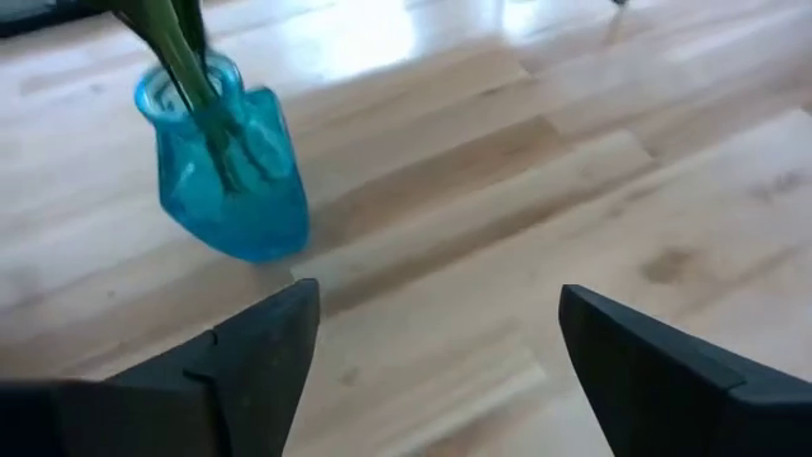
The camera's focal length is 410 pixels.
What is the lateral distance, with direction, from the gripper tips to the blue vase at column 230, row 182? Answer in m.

Something like 0.096 meters left.

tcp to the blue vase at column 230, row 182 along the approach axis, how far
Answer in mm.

96 millimeters or so.

